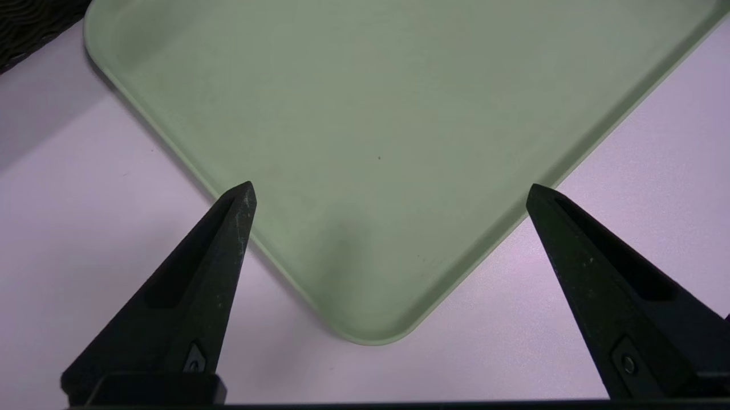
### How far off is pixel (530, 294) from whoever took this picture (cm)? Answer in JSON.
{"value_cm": 22.8}

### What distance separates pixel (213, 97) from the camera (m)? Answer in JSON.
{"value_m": 0.225}

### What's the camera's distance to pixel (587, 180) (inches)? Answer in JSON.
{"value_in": 9.5}

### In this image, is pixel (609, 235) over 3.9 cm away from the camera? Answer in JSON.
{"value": true}

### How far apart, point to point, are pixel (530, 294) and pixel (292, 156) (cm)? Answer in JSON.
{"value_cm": 17.0}

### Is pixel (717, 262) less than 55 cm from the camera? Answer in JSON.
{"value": true}

